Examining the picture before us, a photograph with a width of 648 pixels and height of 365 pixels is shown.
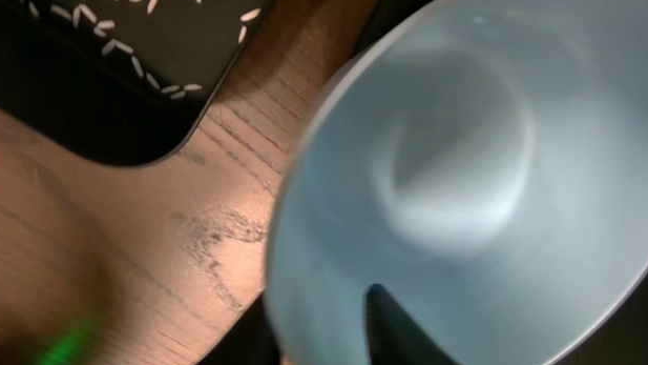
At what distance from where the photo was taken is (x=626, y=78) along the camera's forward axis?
0.305ft

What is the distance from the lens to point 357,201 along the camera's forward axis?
12.1 centimetres

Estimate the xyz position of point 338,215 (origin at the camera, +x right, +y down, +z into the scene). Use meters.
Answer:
(0.005, 0.011, 0.117)

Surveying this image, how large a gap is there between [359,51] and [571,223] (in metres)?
0.09

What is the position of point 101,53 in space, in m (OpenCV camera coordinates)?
(-0.081, -0.047, 0.123)

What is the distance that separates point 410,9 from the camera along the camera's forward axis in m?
0.12

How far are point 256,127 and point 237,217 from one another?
4.2 cm

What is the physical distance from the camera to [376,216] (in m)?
0.12

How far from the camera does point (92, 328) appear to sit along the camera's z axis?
0.18 m

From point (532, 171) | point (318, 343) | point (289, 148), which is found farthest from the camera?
point (289, 148)

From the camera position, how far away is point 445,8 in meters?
0.10

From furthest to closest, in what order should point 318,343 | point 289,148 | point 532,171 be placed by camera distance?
point 289,148 → point 532,171 → point 318,343

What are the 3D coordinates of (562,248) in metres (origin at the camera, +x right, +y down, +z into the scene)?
(0.079, 0.022, 0.112)

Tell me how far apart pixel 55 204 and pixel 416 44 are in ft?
0.54

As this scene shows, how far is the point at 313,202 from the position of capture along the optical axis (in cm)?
11.2

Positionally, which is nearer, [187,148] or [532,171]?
[532,171]

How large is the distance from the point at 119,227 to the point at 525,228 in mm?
168

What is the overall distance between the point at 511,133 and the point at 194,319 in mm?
167

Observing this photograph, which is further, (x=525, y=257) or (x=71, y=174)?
(x=71, y=174)

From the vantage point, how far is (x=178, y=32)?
120 millimetres

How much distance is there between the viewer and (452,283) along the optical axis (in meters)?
0.12

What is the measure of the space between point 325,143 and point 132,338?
0.511ft

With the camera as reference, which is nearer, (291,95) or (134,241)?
(291,95)
